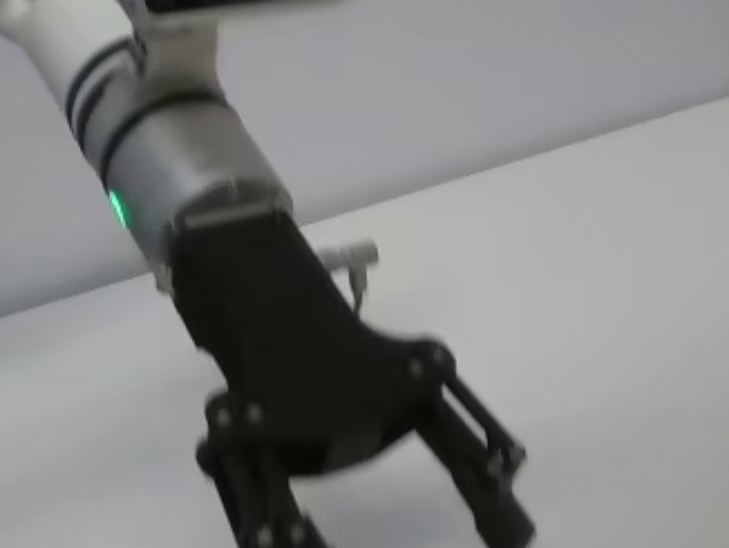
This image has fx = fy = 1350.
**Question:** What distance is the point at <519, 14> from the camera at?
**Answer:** 906 mm or so.

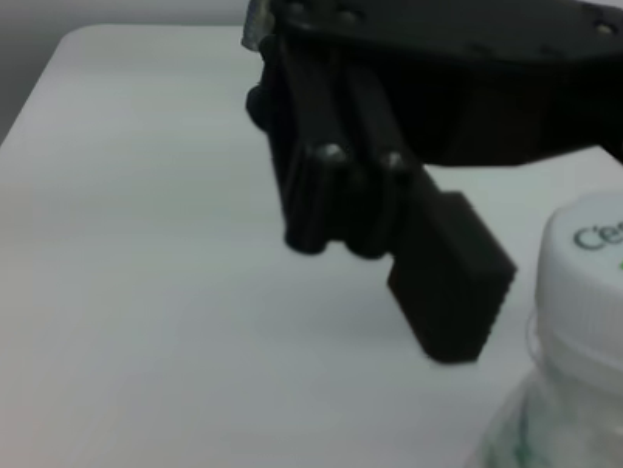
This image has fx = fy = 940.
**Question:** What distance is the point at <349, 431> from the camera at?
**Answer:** 389 mm or so.

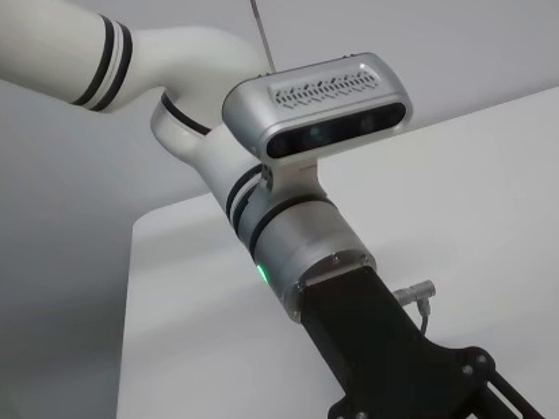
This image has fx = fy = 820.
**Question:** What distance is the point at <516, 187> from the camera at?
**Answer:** 720 mm or so.

